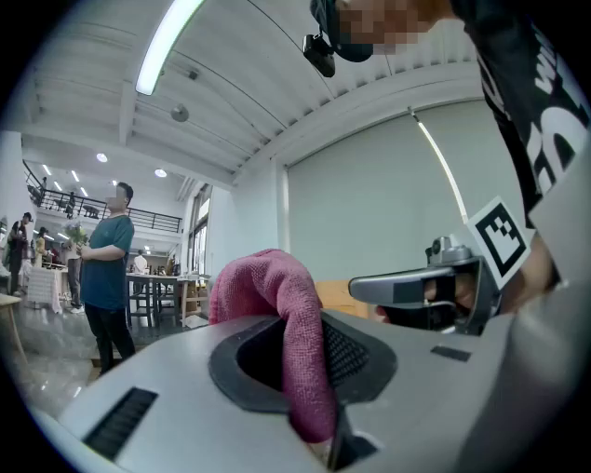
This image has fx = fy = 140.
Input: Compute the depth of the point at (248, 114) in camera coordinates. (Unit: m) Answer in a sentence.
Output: The point at (248, 114) is at a depth of 1.367 metres.
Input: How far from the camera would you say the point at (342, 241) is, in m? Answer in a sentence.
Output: Looking through the camera, the point at (342, 241) is about 1.275 metres away.
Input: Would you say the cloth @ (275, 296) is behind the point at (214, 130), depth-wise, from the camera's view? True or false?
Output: False.
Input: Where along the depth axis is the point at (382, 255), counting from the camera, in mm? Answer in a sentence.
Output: The camera sees the point at (382, 255) at a depth of 1043 millimetres.
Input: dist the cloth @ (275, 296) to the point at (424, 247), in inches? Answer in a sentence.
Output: The distance from the cloth @ (275, 296) to the point at (424, 247) is 50.1 inches.
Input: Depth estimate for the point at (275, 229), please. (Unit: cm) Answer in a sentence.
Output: The range from the camera to the point at (275, 229) is 160.6 centimetres.
